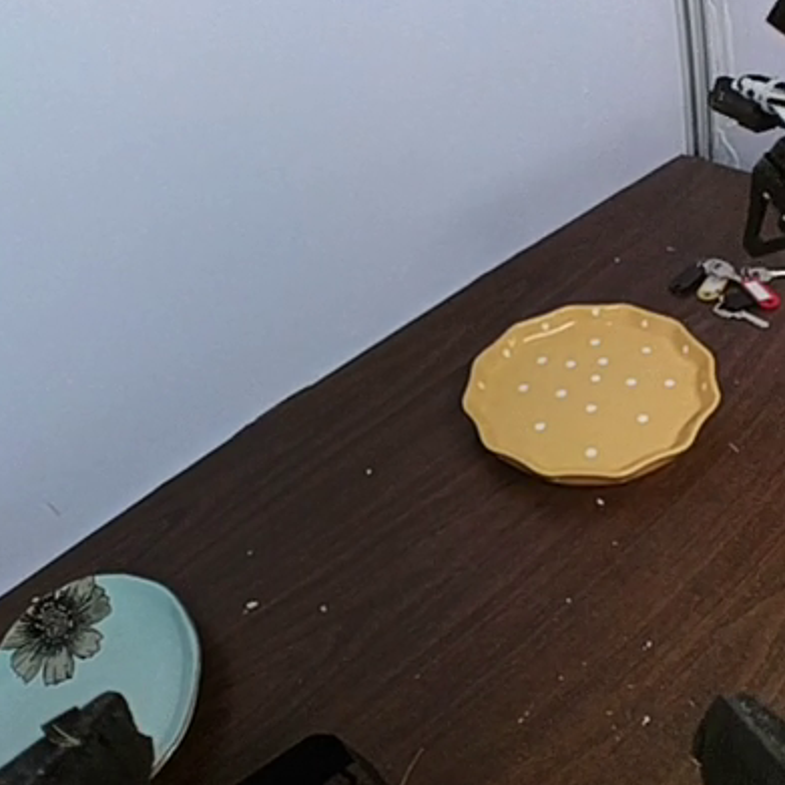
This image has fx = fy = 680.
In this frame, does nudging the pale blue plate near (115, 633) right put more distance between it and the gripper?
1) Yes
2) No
2
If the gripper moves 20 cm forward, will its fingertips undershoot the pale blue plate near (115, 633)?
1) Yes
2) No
1
